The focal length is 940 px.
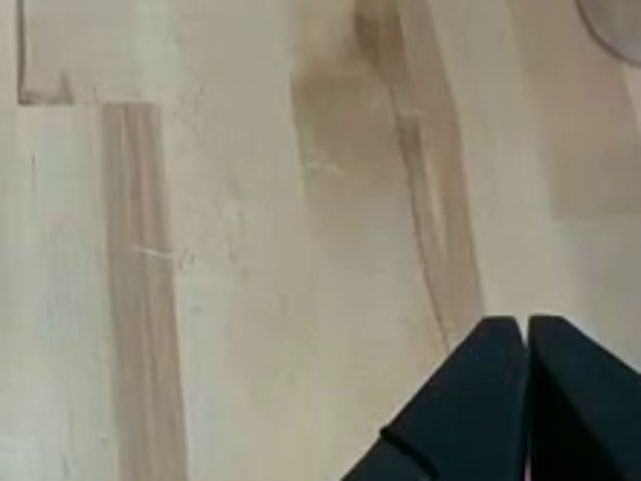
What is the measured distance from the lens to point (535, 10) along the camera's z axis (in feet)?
1.192

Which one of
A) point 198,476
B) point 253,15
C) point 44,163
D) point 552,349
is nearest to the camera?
point 552,349

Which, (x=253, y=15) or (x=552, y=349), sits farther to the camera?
(x=253, y=15)

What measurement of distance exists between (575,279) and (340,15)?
0.128 m

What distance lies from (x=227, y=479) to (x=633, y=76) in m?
0.215

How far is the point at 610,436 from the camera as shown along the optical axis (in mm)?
73

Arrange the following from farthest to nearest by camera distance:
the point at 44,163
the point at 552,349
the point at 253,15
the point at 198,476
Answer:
the point at 253,15, the point at 44,163, the point at 198,476, the point at 552,349

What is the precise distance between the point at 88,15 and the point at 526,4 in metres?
0.162

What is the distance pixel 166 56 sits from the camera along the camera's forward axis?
1.082 feet

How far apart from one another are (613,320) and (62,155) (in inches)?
7.56

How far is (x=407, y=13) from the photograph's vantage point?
352 millimetres

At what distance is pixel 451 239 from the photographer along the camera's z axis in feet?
1.065

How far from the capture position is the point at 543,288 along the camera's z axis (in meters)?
0.324

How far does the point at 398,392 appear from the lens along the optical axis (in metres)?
0.304

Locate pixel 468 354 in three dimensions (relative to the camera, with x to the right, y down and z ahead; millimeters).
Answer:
(15, 11, 93)

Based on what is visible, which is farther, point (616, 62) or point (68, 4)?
point (616, 62)

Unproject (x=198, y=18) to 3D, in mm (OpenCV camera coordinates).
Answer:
(-41, -77, 336)

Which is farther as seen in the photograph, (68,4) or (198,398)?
(68,4)

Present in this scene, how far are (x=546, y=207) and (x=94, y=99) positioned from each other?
0.159 meters

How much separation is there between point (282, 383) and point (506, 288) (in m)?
0.083

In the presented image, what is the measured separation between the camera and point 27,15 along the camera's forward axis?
326 mm

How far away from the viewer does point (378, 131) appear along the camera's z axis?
33.4 centimetres

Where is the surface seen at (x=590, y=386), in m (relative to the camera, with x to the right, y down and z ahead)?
(0.024, 0.013, 0.083)
